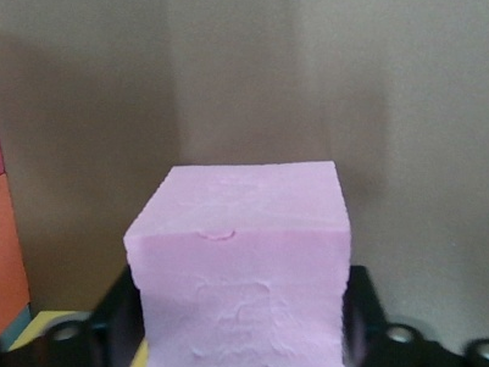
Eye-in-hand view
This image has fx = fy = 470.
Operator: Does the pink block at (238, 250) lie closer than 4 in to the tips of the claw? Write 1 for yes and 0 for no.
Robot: 1
